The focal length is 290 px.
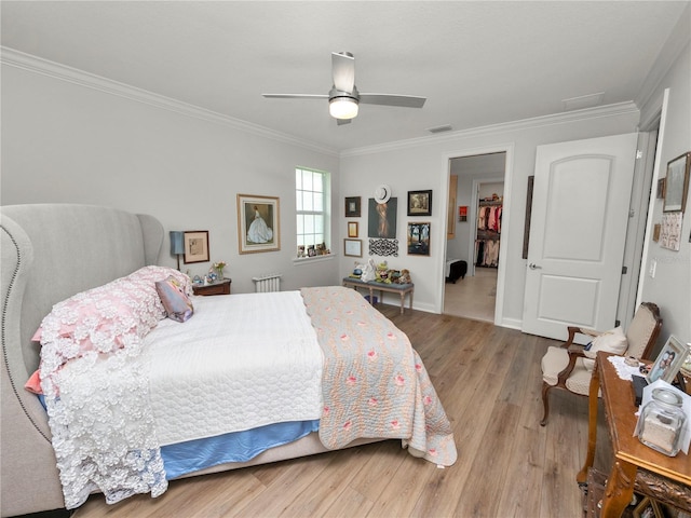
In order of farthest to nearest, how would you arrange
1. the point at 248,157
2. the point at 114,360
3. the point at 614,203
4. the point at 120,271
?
the point at 248,157 > the point at 614,203 > the point at 120,271 > the point at 114,360

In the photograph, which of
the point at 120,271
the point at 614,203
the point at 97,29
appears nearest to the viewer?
the point at 97,29

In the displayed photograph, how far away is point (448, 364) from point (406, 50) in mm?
2694

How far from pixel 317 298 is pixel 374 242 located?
2.45m

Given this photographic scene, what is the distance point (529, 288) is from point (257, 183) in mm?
3604

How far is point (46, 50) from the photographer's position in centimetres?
203

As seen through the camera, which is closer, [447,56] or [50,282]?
[50,282]

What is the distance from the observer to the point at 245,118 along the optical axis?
339 cm

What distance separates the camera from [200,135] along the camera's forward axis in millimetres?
3152

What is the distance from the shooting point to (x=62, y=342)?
1372 millimetres

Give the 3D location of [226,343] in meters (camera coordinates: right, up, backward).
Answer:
(-0.69, -0.49, -1.67)

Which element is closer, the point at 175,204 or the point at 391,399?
the point at 391,399

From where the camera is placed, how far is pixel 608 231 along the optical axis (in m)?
2.96

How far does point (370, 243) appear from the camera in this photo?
4.91 metres

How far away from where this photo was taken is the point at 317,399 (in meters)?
1.58

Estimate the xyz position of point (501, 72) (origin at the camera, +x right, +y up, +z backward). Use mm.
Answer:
(1241, 1481, -2311)

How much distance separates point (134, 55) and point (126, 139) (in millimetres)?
798

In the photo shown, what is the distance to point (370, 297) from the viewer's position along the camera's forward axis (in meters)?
4.55

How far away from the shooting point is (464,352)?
312 cm

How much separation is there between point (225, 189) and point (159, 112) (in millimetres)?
940

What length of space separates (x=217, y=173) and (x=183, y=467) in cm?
284

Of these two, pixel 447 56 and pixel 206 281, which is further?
pixel 206 281

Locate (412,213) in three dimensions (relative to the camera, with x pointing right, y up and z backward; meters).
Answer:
(1.03, 0.70, -4.43)
